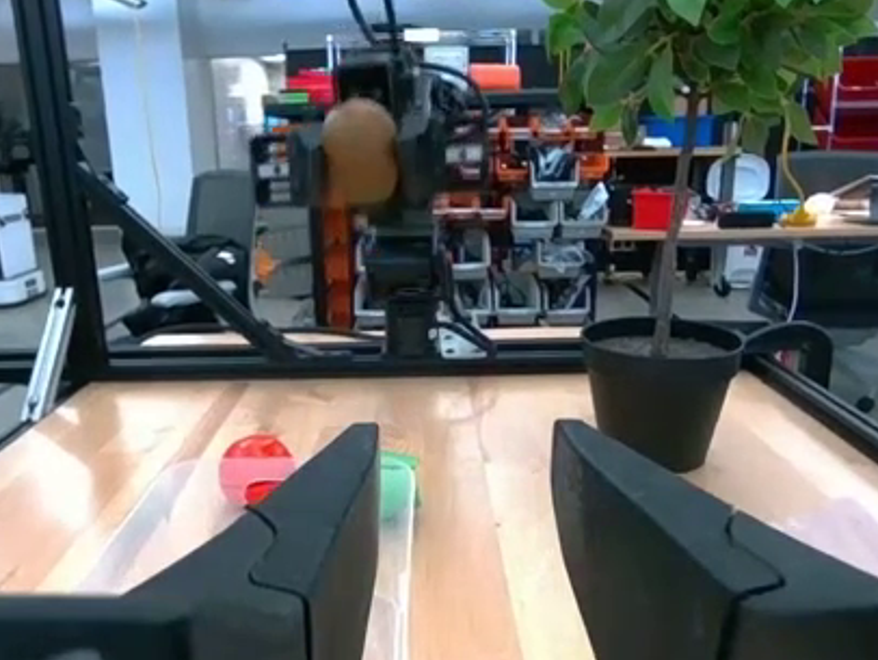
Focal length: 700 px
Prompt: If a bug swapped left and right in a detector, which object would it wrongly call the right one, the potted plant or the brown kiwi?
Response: The brown kiwi.

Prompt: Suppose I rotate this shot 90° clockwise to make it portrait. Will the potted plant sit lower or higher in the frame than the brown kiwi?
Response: Lower.

